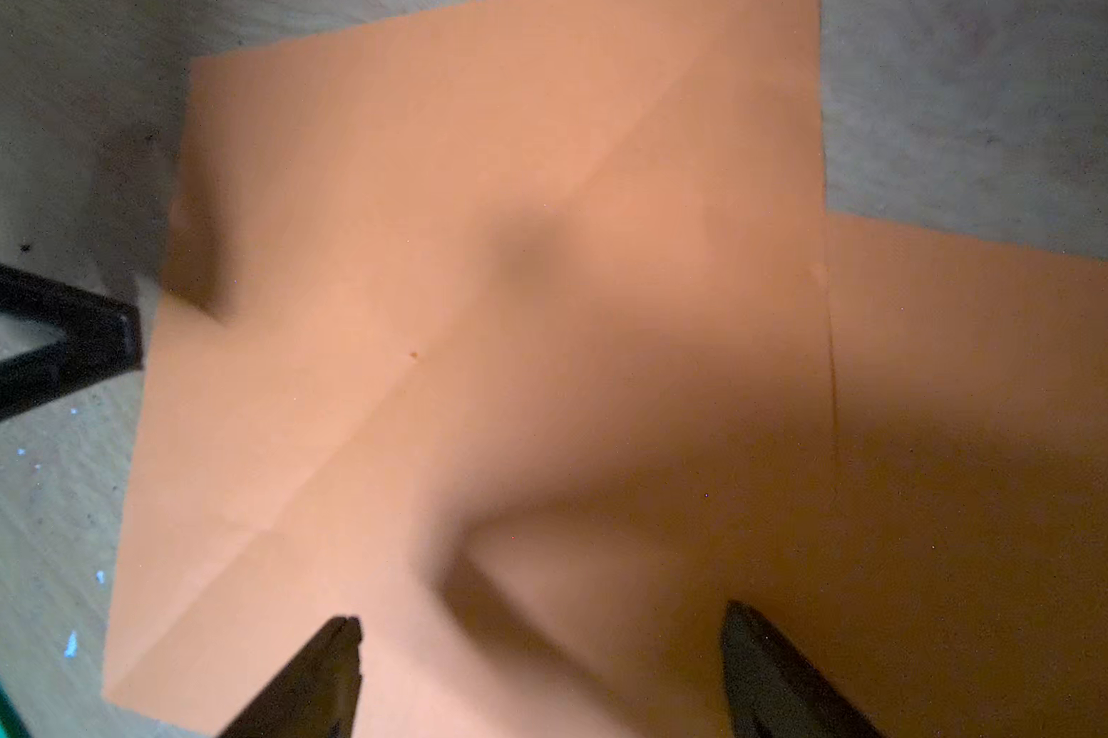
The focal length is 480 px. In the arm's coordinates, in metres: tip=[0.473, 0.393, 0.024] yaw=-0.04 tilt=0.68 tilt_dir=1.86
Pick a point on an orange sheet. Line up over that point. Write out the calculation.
Orange sheet: at (547, 392)
Going straight down, the gripper lands at: (547, 619)
Gap right in the image ≈ 0.000 m
Gap up in the image ≈ 0.047 m
Image right, in the arm's axes = (cos(yaw), sin(yaw)) = (cos(-0.04), sin(-0.04)) = (0.999, -0.040)
Image up, in the arm's axes = (-sin(yaw), cos(yaw)) = (0.040, 0.999)
Move = gap right × image right + gap up × image up = 0.000 × (0.999, -0.040) + 0.047 × (0.040, 0.999) = (0.002, 0.047) m
Target = tip + move = (0.473, 0.393) + (0.002, 0.047) = (0.475, 0.440) m
Distance to move = √(0.002² + 0.047²) = 0.047 m
Lined up already (within 0.02 m)? 0.047 ≥ 0.02, so no
